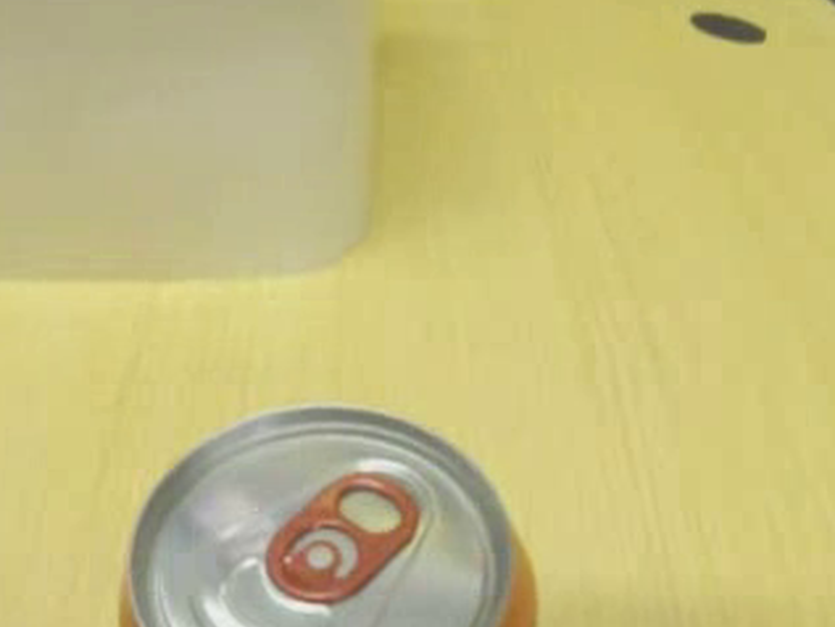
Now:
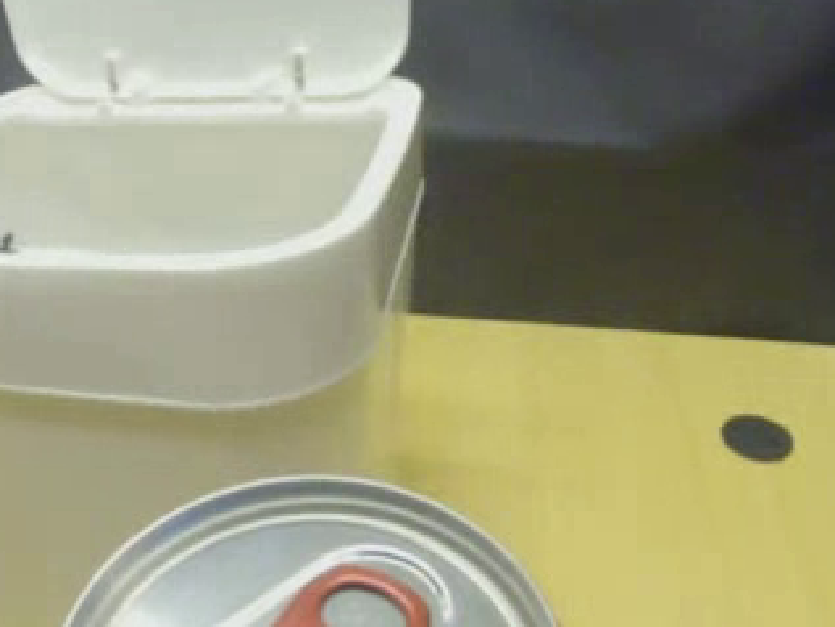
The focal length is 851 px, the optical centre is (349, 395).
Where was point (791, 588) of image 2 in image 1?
[810, 137]
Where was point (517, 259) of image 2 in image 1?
out of view
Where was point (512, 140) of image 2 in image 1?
out of view
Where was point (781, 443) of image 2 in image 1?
[755, 43]
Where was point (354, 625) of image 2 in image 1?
moved
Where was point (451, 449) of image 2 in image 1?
[419, 39]
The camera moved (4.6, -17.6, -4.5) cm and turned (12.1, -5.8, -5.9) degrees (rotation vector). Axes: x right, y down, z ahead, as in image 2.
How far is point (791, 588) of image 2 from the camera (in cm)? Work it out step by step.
Match in image 1: (810, 137)
Lens distortion: too large to triangulate
Estimated depth ≈ 43.6 cm
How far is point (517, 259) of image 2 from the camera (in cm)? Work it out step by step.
Match in image 1: out of view, so can't triangulate
Estimated depth ≈ 65.1 cm
